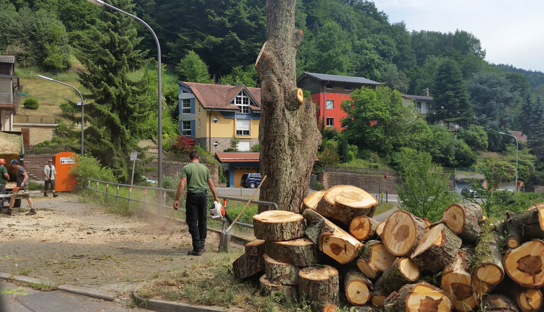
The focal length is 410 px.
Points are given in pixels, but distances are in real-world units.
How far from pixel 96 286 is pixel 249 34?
215 ft

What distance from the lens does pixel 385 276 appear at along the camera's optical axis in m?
4.50

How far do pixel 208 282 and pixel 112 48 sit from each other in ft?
83.3

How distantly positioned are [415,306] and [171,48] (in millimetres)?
72016

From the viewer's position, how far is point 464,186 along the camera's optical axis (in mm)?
51688

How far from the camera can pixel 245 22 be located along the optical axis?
65.4 metres

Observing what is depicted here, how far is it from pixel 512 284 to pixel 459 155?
57308mm

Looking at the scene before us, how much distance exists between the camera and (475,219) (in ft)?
15.0

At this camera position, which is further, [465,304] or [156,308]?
[156,308]

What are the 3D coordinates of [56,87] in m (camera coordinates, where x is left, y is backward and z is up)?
(32.13, -61.28, 10.26)

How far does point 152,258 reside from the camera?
7.31m

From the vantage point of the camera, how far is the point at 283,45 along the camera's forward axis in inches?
291

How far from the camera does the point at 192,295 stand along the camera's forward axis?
4.92m

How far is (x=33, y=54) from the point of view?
69250mm

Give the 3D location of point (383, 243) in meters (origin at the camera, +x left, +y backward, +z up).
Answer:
(-1.29, -4.73, -1.01)

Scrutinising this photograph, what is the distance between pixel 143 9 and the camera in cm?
7319

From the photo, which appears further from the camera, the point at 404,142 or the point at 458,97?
the point at 458,97

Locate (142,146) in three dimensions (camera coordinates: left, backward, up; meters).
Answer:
(13.80, -43.84, 1.06)

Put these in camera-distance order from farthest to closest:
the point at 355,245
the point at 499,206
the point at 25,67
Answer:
the point at 25,67 > the point at 499,206 > the point at 355,245

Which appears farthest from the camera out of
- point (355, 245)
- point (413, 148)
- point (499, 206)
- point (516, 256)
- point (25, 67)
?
point (25, 67)

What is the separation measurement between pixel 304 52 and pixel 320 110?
21205 mm

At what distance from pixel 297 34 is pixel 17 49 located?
244 ft

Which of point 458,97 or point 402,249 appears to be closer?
point 402,249
